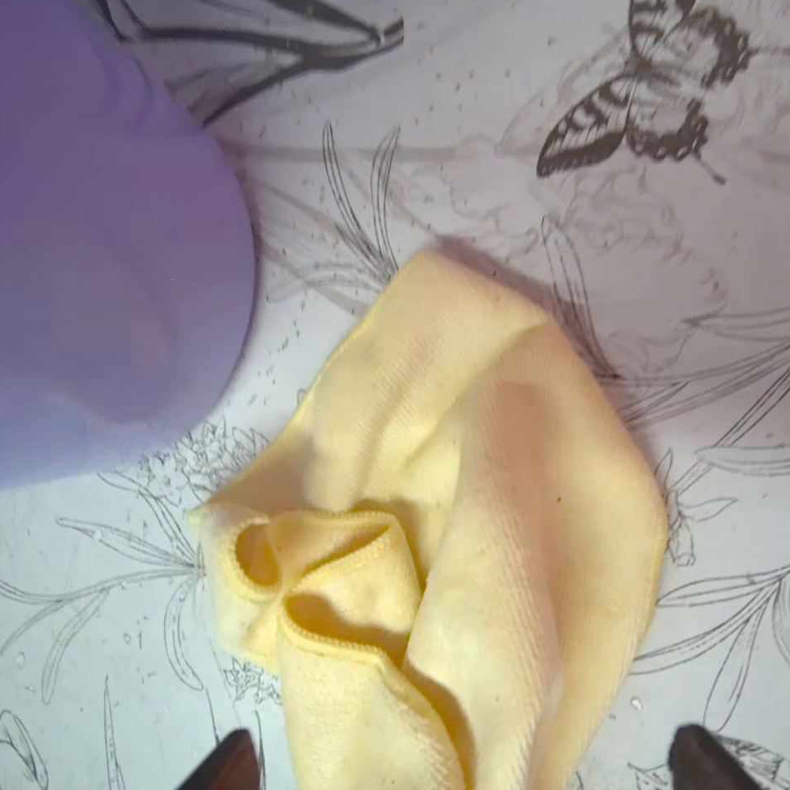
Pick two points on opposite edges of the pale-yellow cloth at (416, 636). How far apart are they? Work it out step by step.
Physical span ≈ 15.2 cm
Edge pixels: (282, 697), (666, 526)
Span in the image = √((666 − 282)² + (697 − 526)²) = 420 px
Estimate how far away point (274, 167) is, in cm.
24.0
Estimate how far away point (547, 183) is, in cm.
21.5
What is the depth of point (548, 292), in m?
0.216
